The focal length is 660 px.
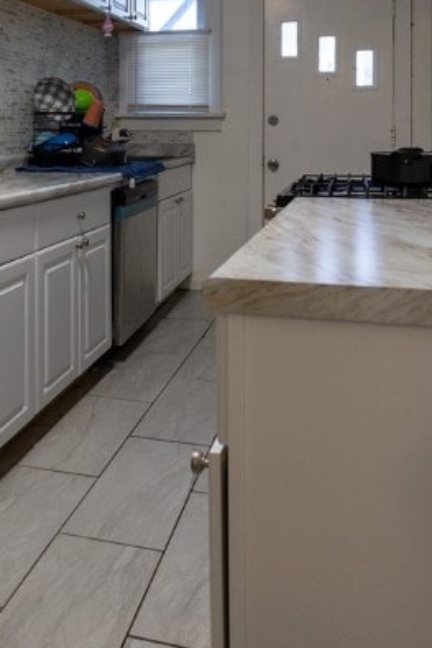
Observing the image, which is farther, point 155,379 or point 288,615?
point 155,379

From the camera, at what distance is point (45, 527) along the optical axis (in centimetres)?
187

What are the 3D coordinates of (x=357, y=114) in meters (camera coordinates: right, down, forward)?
(0.88, -1.31, 3.97)

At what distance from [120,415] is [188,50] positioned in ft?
8.71

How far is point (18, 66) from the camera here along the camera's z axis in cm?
313

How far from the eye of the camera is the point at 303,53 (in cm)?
397

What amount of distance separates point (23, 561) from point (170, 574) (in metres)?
0.37

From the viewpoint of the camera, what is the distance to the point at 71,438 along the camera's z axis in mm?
2412

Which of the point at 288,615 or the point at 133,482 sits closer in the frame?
the point at 288,615

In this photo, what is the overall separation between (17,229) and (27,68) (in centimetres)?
155

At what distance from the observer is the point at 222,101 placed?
414 cm

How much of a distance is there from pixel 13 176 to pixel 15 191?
828 millimetres

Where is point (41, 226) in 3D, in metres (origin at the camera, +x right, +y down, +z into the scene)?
(-0.61, -0.35, 2.26)

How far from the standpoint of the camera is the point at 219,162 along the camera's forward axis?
4248 mm

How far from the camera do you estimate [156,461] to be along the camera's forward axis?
2251mm

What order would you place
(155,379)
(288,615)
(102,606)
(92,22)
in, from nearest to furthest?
(288,615) → (102,606) → (155,379) → (92,22)

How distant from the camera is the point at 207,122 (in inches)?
165

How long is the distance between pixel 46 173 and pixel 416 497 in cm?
258

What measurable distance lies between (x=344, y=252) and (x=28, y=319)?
1.61 meters

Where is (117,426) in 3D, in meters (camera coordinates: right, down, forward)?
(-0.37, 0.37, 2.50)

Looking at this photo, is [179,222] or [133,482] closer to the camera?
[133,482]

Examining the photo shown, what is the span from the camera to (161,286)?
3.75m

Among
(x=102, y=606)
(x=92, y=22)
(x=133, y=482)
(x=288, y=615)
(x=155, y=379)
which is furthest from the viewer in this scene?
(x=92, y=22)
